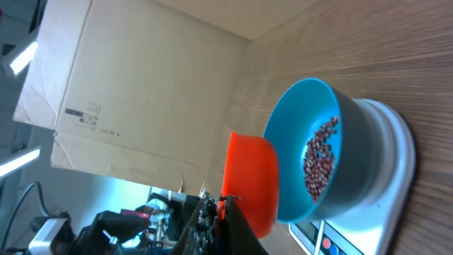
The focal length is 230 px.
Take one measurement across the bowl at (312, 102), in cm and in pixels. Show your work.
Actual size ~ 14.9 cm
Opposite edges: (307, 78), (331, 216)
Size in pixels = sqrt((331 - 307)**2 + (216 - 78)**2) = 140 px
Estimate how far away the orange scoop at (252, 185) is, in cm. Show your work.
Actual size ~ 3.0 cm
Opposite edges: (223, 182), (278, 188)
Size in pixels = sqrt((278 - 223)**2 + (188 - 182)**2) = 55 px
Distance from the camera = focal length * actual size / size in pixels = 230 * 3.0 / 55 = 12.5 cm
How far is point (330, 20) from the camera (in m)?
0.440
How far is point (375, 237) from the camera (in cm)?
22.5
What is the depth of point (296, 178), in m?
0.328
